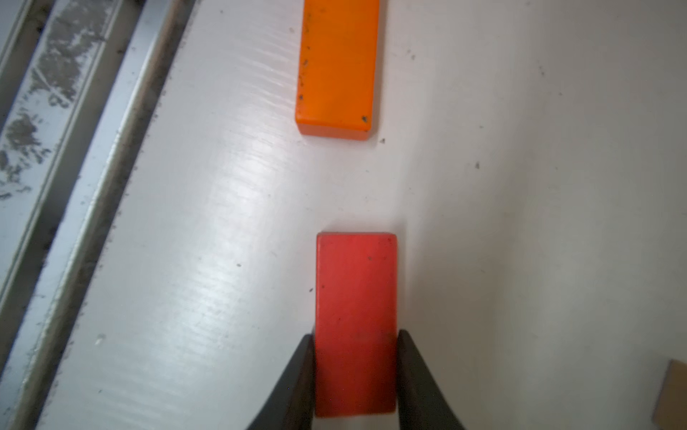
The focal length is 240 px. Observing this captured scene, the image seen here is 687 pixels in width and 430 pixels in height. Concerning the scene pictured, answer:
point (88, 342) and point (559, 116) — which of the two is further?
point (559, 116)

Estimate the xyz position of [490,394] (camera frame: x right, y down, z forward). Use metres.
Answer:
(0.062, 0.074, 0.105)

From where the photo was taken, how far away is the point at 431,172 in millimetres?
105

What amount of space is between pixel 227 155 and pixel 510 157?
0.122 meters

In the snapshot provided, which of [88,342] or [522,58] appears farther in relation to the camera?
[522,58]

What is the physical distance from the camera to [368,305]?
0.085 m

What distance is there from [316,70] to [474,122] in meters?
0.072

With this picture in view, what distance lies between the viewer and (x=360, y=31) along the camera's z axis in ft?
0.301

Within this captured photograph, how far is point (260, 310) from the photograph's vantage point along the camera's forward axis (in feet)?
0.314

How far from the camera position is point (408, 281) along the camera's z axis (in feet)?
0.337

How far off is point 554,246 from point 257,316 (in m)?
0.133

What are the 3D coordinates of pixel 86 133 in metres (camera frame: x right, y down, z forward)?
(-0.100, -0.028, 0.092)

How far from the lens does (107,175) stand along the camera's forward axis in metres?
0.092

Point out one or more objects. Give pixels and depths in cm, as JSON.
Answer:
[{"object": "orange block", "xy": [339, 67], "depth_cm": 9.0}, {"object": "red block", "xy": [356, 297], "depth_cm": 8.5}]

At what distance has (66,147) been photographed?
9.1 cm

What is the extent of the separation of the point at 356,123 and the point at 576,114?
0.351ft

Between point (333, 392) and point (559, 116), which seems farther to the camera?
point (559, 116)

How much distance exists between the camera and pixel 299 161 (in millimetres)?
99
